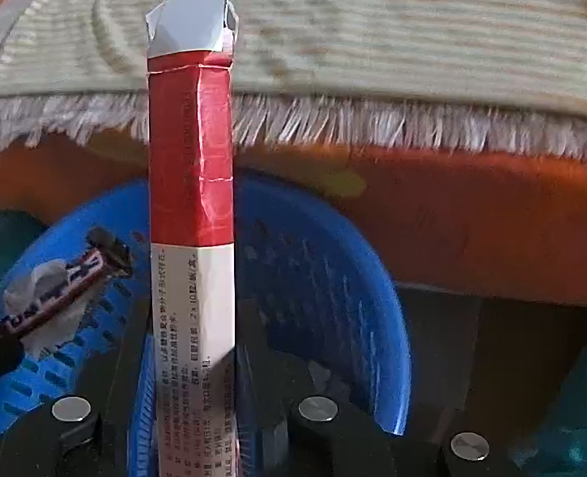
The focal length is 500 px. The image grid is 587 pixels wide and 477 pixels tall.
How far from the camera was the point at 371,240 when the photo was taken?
27.3 centimetres

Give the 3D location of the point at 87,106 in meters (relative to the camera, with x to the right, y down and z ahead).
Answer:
(-0.115, -0.074, 0.257)

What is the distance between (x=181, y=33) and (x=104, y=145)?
18.0 centimetres

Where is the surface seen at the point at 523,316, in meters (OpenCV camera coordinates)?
(0.223, 0.077, 0.439)

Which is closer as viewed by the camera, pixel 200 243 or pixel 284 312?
pixel 200 243

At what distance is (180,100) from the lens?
0.10m

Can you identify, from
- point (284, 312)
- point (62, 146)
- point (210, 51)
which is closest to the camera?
point (210, 51)

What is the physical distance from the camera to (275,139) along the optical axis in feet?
0.72

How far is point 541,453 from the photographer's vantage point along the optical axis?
0.912 ft

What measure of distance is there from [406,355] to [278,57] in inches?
6.07

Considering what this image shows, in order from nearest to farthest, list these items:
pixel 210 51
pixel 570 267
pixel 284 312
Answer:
pixel 210 51 → pixel 570 267 → pixel 284 312

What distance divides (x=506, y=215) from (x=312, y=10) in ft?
0.49

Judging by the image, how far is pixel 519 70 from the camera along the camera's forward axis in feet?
0.68

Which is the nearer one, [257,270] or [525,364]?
[257,270]

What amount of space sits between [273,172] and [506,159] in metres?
0.11

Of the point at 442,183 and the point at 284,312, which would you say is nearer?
the point at 442,183

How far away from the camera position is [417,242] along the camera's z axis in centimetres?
26.1

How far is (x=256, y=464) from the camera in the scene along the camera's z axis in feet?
0.24

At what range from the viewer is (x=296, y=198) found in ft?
0.84

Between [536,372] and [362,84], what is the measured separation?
33.3 cm

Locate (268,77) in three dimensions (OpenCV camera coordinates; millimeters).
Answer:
(-11, -78, 234)

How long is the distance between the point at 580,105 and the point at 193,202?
182mm

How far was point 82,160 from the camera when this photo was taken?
11.13 inches
